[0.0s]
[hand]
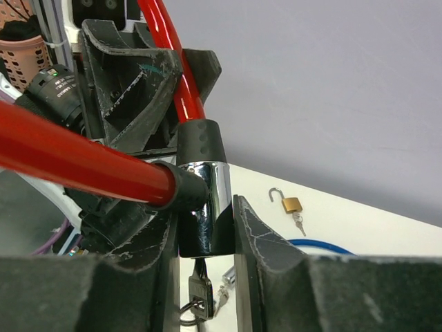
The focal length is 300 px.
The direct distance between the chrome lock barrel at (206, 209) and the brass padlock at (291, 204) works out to 54 centimetres.
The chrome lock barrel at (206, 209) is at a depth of 12 centimetres.
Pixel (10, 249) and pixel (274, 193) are 50 centimetres apart.
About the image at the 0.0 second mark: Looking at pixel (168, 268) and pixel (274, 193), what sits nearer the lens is pixel (168, 268).
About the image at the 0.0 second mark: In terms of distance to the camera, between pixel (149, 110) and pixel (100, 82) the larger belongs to pixel (100, 82).
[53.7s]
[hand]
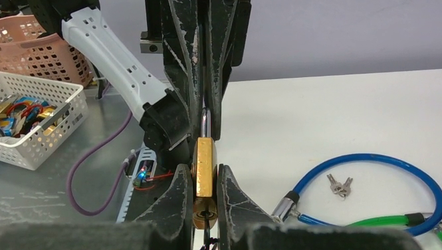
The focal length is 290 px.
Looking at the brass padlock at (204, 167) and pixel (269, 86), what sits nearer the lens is the brass padlock at (204, 167).
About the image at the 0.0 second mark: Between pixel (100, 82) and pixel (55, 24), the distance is 48 centimetres.
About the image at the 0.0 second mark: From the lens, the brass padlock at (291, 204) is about 64 centimetres away.
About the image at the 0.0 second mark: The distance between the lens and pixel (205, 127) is 13 centimetres.
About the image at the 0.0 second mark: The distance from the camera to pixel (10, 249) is 48 centimetres.
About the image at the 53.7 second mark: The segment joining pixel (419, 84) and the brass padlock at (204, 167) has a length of 73 centimetres.
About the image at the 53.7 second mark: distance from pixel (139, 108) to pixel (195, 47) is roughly 30 centimetres
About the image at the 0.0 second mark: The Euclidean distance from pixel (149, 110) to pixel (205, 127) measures 3 centimetres.
